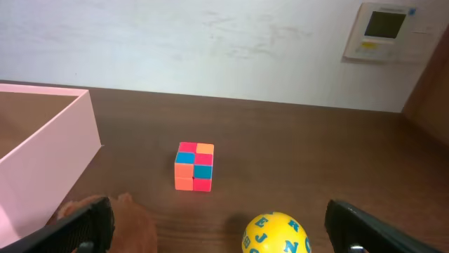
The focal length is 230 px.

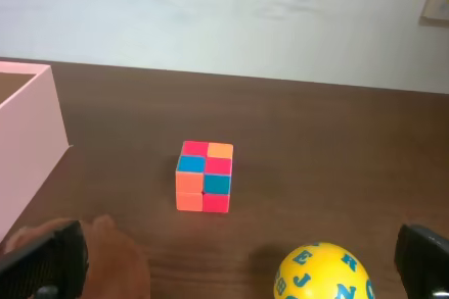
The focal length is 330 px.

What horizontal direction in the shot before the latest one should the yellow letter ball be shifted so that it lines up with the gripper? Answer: left
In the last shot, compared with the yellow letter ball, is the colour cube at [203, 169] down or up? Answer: up
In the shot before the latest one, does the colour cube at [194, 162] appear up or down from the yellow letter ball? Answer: up
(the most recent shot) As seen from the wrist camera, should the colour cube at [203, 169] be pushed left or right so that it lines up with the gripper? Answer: right
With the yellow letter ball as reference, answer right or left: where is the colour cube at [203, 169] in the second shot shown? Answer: left
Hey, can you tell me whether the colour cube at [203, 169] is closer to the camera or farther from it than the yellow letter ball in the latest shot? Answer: farther
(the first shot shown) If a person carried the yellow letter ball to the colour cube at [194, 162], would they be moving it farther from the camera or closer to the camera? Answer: farther
